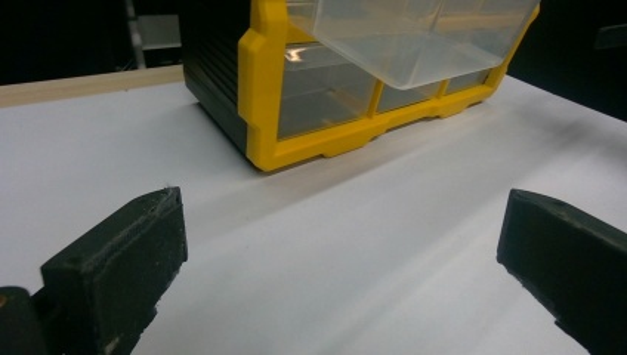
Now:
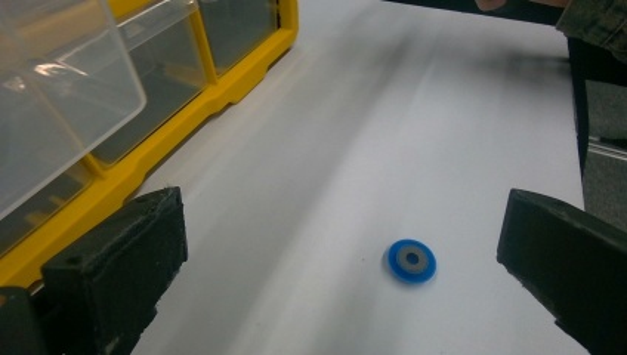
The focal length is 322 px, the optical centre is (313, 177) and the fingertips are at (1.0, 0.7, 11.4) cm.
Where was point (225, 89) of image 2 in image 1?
[444, 104]
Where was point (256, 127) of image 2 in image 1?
[456, 137]
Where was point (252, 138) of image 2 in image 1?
[452, 142]
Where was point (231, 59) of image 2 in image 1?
[453, 88]
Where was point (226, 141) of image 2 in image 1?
[434, 136]
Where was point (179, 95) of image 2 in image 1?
[413, 95]
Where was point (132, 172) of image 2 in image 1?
[386, 122]
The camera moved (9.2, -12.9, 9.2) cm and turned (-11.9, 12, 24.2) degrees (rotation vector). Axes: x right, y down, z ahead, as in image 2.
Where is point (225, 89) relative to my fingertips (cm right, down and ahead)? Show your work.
Match in image 1: (444, 104)
Lens distortion: small
With the camera's turn undone = (444, 104) rotated by (11.9, -12, -24.2) degrees = (324, 0)
Disparity in x = 324 - 225 = 99 px
Pixels from centre = 324 - 313 = 11 px
Depth = (focal length * move right - pixels from centre * move ahead) / disparity = (322 * 9.2 - 11 * 9.2) / 99 = (2962.4 - 101.2) / 99 = 2861.2 / 99 = 28.9 cm
Right of the camera = (x - centre x) * depth / focal length = (225 - 313) * 28.9 / 322 = -7.9 cm
Down from the camera = (y - centre y) * depth / focal length = (89 - 177) * 28.9 / 322 = -7.9 cm
From the fingertips = (right, down, depth) - fingertips = (-7.9, -7.9, 28.9) - (1.0, 0.7, 11.4) = (-8.9, -8.6, 17.5) cm
Would closing now pinch that exact spot? no
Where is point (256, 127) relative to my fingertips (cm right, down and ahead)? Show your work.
Match in image 1: (456, 137)
Lens distortion: small
With the camera's turn undone = (456, 137) rotated by (11.9, -12, -24.2) degrees = (347, 30)
Disparity in y = 30 - 127 = -97 px
Pixels from centre = 30 - 177 = -147 px
Depth = (focal length * move down - pixels from centre * move ahead) / disparity = (322 * (-12.9) - (-147) * 9.2) / (-97) = (-4153.8 - (-1352.4)) / (-97) = -2801.4 / (-97) = 28.9 cm
Right of the camera = (x - centre x) * depth / focal length = (256 - 313) * 28.9 / 322 = -5.1 cm
Down from the camera = (y - centre y) * depth / focal length = (127 - 177) * 28.9 / 322 = -4.5 cm
From the fingertips = (right, down, depth) - fingertips = (-5.1, -4.5, 28.9) - (1.0, 0.7, 11.4) = (-6.1, -5.2, 17.5) cm
Would closing now pinch that exact spot? no
